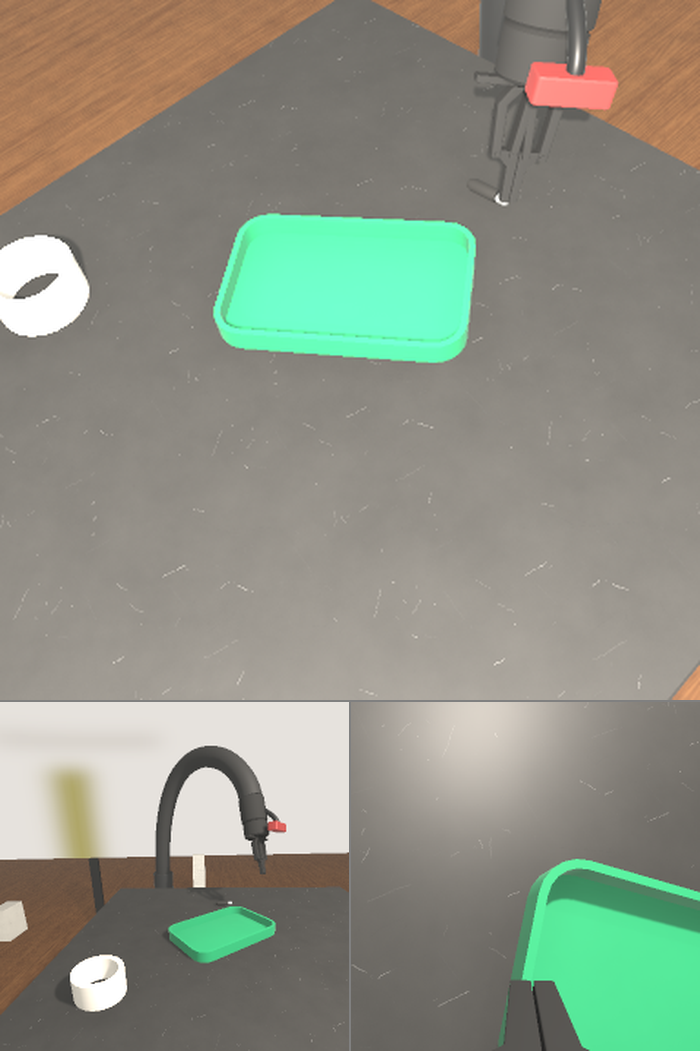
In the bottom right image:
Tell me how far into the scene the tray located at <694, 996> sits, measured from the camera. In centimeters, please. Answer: 28.3 cm
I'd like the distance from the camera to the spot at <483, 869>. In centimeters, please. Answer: 25.5 cm
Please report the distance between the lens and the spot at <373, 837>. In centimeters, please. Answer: 23.6 cm
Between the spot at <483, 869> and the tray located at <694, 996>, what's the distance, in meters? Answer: 0.188 m
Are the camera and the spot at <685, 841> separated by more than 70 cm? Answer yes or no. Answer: no
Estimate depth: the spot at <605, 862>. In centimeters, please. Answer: 28.6 cm
